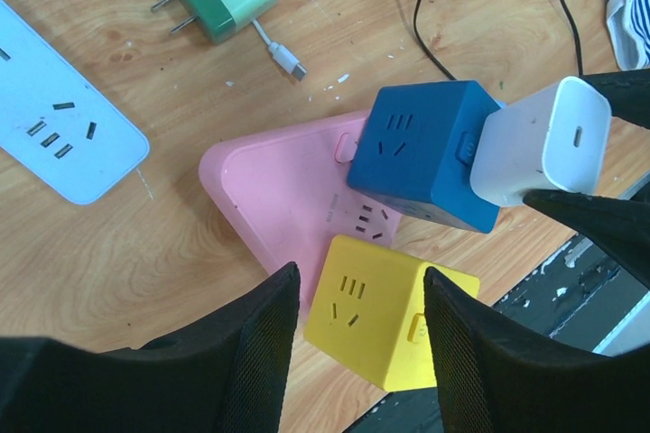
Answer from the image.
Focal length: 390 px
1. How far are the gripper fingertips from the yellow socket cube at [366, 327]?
It's 4.1cm.
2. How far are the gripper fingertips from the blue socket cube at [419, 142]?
It's 6.5cm.
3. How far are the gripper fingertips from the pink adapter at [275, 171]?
It's 7.1cm.
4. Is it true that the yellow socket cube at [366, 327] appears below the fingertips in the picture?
Yes.
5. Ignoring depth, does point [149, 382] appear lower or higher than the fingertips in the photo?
In the photo, point [149, 382] appears lower than the fingertips.
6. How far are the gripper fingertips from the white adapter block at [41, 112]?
It's 15.1cm.
